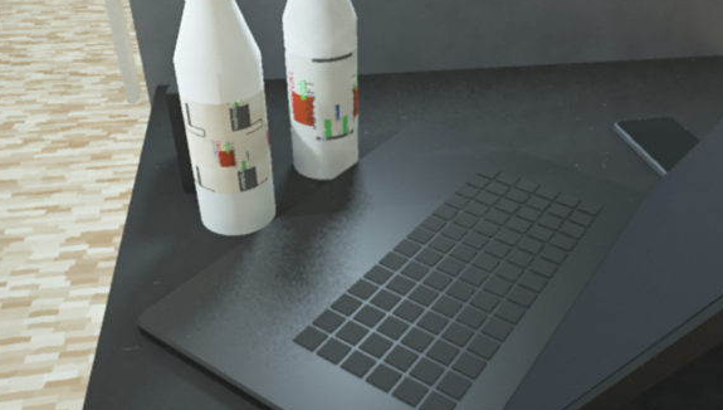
Euclidean distance the bottle at pixel [321, 54] to the laptop at pixel [494, 291]:
0.23 meters.
point [322, 57] → point [489, 384] length:
0.29 meters.
closer one (the bottle at pixel [321, 54], point [489, 384]):
Point [489, 384].
which nearer point [675, 297] or point [233, 330]:
Point [675, 297].
more distant: point [575, 32] or the laptop at pixel [494, 291]:
Point [575, 32].
closest to lens, point [322, 57] or point [675, 249]:
Point [675, 249].
point [467, 140] camera range:
0.65 meters.
